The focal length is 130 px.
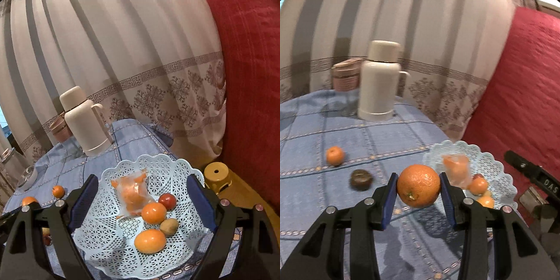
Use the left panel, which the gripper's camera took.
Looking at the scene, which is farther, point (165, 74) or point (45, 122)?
point (165, 74)

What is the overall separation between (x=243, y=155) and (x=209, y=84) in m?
0.573

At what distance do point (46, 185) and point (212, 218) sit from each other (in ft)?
1.767

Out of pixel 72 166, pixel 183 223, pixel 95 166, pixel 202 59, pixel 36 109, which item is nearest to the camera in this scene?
pixel 183 223

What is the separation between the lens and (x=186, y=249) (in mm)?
106

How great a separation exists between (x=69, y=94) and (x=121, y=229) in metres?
0.403

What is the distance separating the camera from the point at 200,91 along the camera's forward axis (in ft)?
2.308

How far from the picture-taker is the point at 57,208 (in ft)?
0.209

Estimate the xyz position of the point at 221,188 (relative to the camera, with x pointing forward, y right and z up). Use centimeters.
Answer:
(82.1, 62.0, -37.2)

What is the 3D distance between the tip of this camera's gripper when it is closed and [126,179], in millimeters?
103

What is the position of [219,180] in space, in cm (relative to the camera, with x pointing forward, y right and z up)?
(79.1, 57.2, -29.1)

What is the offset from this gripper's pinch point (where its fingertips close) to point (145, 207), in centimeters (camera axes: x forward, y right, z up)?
(4.8, 0.6, -6.2)

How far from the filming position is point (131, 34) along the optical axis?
50.2 centimetres

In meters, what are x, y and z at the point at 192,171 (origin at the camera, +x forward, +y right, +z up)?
(0.188, 0.081, -0.048)

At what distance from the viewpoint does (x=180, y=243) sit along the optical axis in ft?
0.414

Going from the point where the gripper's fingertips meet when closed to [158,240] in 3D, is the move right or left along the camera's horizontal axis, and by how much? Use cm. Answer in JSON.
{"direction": "right", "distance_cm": 2.1}

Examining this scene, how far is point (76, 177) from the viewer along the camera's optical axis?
0.368 meters

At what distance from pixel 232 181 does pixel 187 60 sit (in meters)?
0.943

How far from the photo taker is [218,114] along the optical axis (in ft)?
2.560

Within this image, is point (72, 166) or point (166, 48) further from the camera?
point (166, 48)

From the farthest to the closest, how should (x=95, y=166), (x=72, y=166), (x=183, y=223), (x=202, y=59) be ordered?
1. (x=202, y=59)
2. (x=72, y=166)
3. (x=95, y=166)
4. (x=183, y=223)

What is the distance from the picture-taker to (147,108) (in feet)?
2.062

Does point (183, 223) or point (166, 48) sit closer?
point (183, 223)

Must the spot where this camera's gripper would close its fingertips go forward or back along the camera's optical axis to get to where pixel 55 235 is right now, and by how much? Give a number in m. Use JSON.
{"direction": "back", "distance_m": 0.086}

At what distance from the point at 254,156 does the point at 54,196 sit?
1098mm

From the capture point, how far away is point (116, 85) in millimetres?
623

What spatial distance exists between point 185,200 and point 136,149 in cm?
22.8
